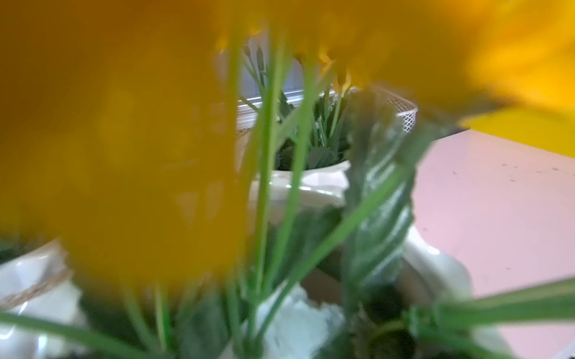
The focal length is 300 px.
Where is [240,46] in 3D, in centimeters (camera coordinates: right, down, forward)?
(-0.8, -2.0, 4.7)

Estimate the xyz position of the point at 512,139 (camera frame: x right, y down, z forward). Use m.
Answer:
(0.252, -0.044, 0.362)

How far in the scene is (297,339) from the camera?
0.242 feet

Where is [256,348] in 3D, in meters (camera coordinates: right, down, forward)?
(-0.008, 0.036, 0.073)

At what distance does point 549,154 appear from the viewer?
0.33m

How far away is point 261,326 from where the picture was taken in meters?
0.07

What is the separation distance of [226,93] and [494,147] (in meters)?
0.39

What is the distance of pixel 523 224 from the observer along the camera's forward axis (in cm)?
23.8

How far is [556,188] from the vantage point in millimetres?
275

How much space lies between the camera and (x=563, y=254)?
0.21 m

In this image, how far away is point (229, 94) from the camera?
1.94 inches

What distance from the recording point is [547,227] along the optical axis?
0.23 metres

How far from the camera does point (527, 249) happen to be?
21.5 cm
